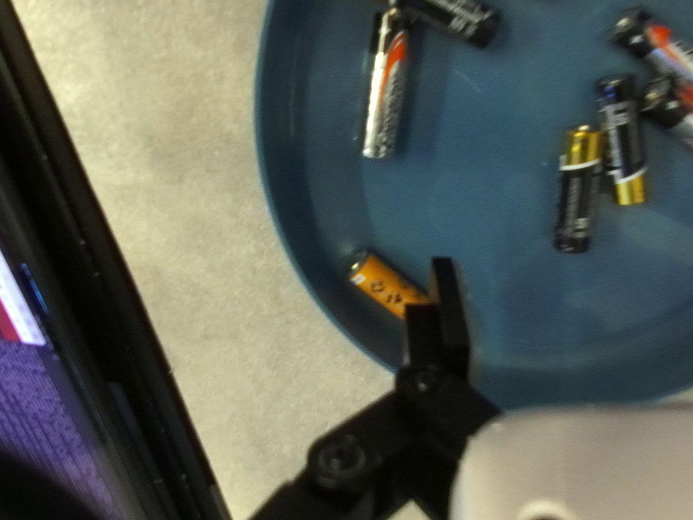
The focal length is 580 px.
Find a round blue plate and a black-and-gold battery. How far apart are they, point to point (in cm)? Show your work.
Round blue plate: at (614, 323), depth: about 26.1 cm
Black-and-gold battery: at (581, 155), depth: about 21.6 cm
Offset across the image: about 7.6 cm
Depth offset = 26.1 - 21.6 = 4.5 cm
Straight-line distance = sqrt(offset across the image^2 + depth offset^2) = sqrt(7.6^2 + 4.5^2) = 8.8 cm
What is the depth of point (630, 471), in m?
0.07
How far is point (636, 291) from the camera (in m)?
0.26
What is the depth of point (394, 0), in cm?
18.7
